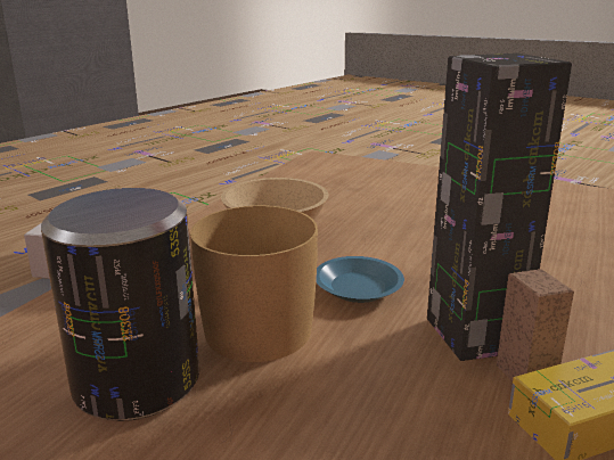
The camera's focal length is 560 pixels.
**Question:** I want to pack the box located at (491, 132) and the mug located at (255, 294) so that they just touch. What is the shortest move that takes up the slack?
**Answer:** 0.077 m

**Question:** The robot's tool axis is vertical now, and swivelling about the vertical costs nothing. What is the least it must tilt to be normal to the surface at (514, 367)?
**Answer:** 90 degrees

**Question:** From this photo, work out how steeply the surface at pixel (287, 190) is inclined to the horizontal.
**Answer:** 62 degrees

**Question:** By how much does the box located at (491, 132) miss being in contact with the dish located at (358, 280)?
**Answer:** 0.027 m

